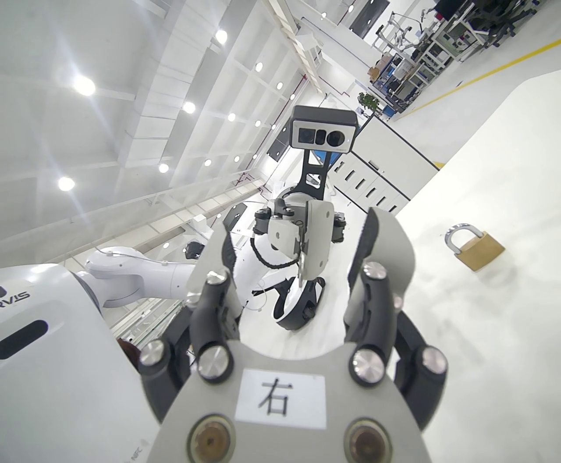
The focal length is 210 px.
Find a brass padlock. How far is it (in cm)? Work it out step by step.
Location: (482, 250)
Edges: (459, 259), (482, 232)
Apparent size = sqrt((482 - 459)**2 + (259 - 232)**2) = 35 px
True size ~ 4.1 cm
Distance from the camera = focal length * true size / apparent size = 210 * 4.1 / 35 = 24.6 cm
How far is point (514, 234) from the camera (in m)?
0.23
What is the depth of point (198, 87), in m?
3.56
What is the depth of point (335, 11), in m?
4.96
